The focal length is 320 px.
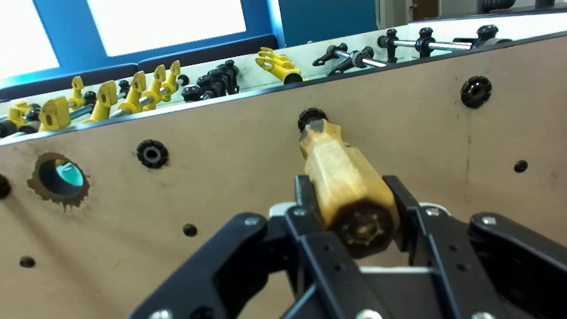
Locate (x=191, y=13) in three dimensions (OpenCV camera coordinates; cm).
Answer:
(-82.1, -126.8, 280.9)

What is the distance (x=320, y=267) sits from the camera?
8.8 centimetres

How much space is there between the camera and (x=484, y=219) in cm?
11.9

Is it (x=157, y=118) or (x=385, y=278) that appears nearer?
(x=385, y=278)

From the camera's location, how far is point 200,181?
0.30 m

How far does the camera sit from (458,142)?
30.3cm

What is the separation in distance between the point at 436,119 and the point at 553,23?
0.29m

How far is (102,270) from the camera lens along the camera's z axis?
33.4 centimetres

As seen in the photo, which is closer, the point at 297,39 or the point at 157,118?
the point at 157,118

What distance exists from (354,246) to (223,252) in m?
0.06

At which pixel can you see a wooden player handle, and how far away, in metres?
(345,172), 0.146 metres

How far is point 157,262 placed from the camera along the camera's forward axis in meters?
0.34

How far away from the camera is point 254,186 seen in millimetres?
309

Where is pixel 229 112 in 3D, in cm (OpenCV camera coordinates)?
(-4.9, -4.1, 28.0)

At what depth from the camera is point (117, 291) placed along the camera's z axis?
0.34 metres

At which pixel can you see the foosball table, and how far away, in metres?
[230,151], 0.294 metres

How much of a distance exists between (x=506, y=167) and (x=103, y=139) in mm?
375

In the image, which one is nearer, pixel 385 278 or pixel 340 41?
pixel 385 278
